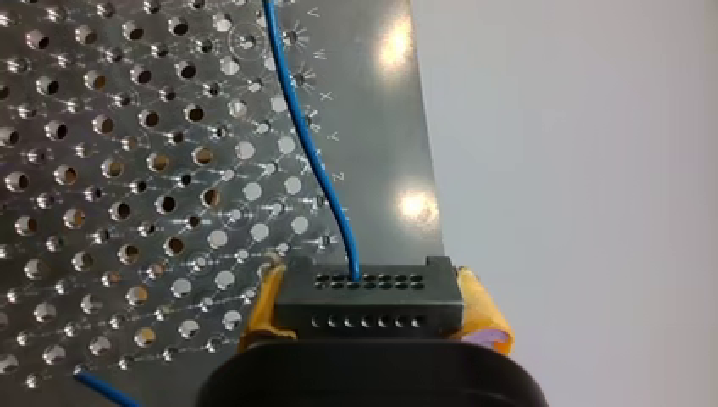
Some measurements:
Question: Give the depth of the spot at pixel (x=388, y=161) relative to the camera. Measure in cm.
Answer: Roughly 25.7cm

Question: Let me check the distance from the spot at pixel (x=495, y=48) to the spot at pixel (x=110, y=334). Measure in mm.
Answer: Roughly 244mm

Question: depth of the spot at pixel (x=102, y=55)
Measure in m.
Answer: Roughly 0.231m

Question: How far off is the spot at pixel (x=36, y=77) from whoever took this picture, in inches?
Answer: Roughly 8.9in

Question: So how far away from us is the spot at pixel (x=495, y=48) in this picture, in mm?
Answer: Roughly 282mm

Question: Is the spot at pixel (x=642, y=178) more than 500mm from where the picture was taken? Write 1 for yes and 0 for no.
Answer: 0

